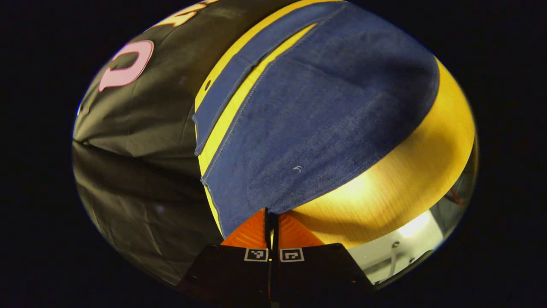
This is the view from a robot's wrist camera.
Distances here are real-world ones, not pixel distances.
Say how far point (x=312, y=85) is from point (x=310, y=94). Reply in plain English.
About 1.2 cm, straight-line.

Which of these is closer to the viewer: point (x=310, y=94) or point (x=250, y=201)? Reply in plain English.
I'd say point (x=310, y=94).

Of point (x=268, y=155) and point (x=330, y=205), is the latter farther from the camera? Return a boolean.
false

